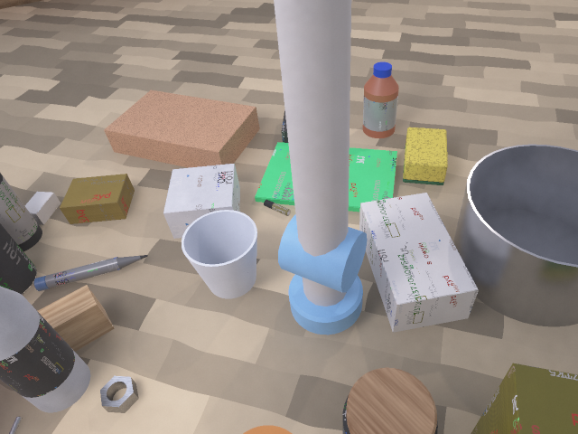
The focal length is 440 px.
In the depth comparison of the box at pixel (183, 130) and the bottle at pixel (7, 335), the closer one is the bottle.
Taking depth into account, the bottle at pixel (7, 335) and the box at pixel (183, 130) are 44.3 centimetres apart.
The spot at pixel (29, 139) and the spot at pixel (541, 23) are 118.1 centimetres apart.
Relative to the camera, the spot at pixel (553, 395) sits at a depth of 26.8 centimetres.
